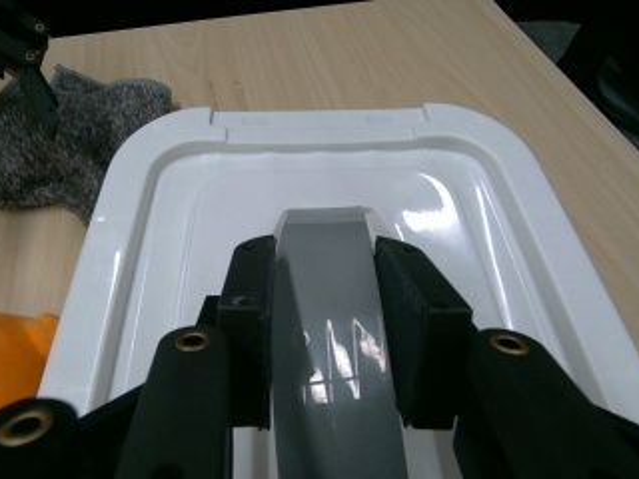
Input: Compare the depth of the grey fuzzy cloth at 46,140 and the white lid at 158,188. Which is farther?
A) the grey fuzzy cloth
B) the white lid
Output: A
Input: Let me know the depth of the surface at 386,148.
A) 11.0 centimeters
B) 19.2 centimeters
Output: B
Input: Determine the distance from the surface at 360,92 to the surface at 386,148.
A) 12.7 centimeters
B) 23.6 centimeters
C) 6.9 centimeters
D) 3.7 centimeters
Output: B
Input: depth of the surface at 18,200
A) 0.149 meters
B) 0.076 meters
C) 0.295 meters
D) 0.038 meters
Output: C
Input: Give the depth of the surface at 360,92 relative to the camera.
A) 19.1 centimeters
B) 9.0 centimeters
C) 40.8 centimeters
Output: C
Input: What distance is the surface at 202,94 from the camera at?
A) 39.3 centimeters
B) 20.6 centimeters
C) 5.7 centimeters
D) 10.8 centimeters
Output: A
